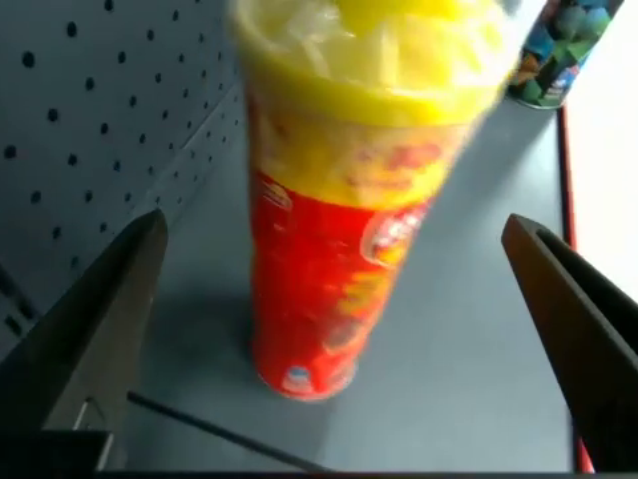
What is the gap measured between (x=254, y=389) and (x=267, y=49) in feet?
0.688

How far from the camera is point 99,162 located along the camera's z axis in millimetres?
239

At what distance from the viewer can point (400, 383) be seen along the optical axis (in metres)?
0.269

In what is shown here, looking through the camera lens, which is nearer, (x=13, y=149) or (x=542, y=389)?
(x=13, y=149)

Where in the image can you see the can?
(338, 253)

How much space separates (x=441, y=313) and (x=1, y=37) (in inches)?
11.01

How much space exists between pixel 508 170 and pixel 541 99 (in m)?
0.124

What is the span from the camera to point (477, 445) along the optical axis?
25.1cm

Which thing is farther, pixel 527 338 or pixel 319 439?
pixel 527 338

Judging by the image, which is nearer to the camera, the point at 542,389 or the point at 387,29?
the point at 387,29

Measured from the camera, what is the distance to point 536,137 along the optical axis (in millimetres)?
434

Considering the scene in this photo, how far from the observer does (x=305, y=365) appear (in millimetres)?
213

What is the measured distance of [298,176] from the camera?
0.124m

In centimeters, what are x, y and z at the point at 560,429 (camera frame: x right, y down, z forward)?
(14.1, 11.1, 26.0)

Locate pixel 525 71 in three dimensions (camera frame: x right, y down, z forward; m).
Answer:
(0.213, -0.174, 0.463)

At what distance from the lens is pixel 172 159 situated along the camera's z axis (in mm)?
309

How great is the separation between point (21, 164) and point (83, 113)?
43 millimetres

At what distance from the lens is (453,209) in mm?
364
